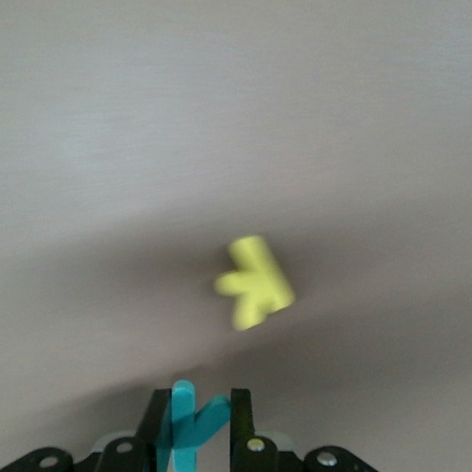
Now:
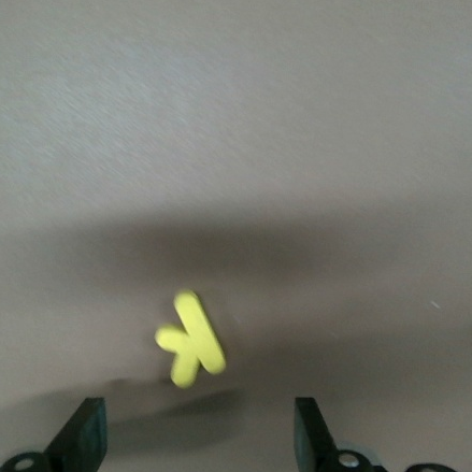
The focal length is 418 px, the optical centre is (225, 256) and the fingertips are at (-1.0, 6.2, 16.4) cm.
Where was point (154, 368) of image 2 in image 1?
[219, 320]
